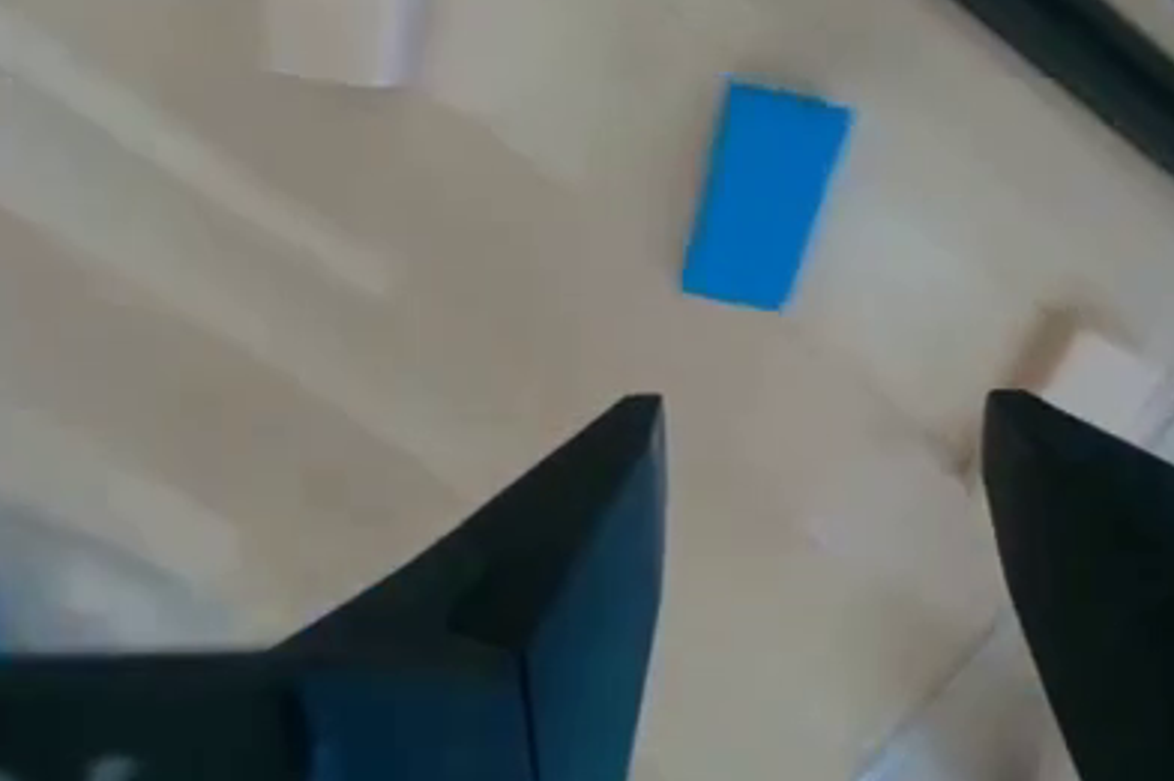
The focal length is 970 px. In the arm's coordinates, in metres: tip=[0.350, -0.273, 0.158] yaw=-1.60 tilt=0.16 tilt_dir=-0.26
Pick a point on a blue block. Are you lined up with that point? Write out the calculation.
Blue block: pixel (762, 193)
Spot straight below the gripper: (744, 229)
Offset right in the image ≈ 0.004 m
Offset up in the image ≈ 0.010 m
Image right, in the arm's axes = (cos(yaw), sin(yaw)) = (cos(-1.60), sin(-1.60)) = (-0.029, -1.000)
Image up, in the arm's axes = (-sin(yaw), cos(yaw)) = (1.000, -0.029)
Move = offset right × image right + offset up × image up = 0.004 × (-0.029, -1.000) + 0.010 × (1.000, -0.029) = (0.010, -0.004) m
New position = tip + move = (0.350, -0.273) + (0.010, -0.004) = (0.360, -0.277) m
Distance to move = √(0.010² + (-0.004)²) = 0.011 m
Lined up (within 0.02 m)? 0.011 < 0.02, so yes
